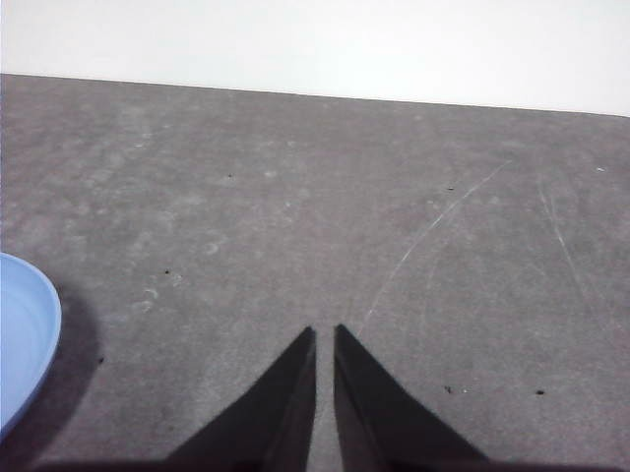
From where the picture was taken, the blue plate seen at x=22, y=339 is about 25.1 centimeters away.
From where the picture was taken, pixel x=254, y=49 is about 64.4 centimeters away.
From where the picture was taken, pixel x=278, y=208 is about 40.0 centimeters away.
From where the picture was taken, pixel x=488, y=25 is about 61.8 centimeters away.
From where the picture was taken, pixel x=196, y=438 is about 7.2 centimeters away.
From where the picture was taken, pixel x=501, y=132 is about 61.0 centimeters away.
